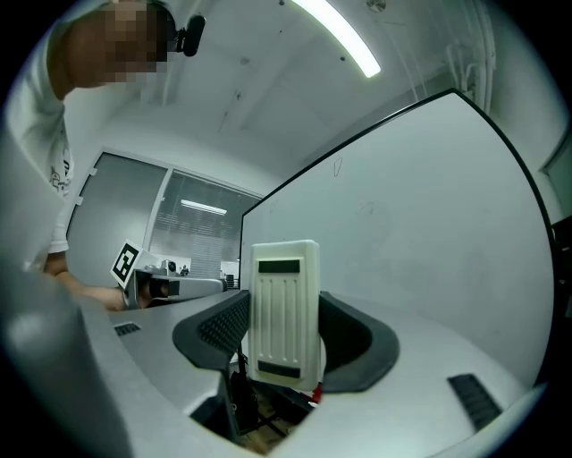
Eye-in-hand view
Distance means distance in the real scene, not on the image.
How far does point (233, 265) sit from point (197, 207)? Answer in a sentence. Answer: The vector from point (197, 207) to point (233, 265) has a length of 0.77m.
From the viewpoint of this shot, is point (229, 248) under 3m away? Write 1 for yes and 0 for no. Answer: 1
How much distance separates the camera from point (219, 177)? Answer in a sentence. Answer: Relative to the camera, point (219, 177) sits at a depth of 1.57m.
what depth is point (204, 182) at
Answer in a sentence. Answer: Point (204, 182) appears at a camera distance of 1.44m.
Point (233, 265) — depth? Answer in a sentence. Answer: From where the picture was taken, point (233, 265) is about 1.46m away.
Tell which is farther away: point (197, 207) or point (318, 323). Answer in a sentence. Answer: For point (197, 207) versus point (318, 323), the deeper object is point (197, 207).
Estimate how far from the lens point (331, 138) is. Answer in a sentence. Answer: From where the picture was taken, point (331, 138) is about 2.30m away.
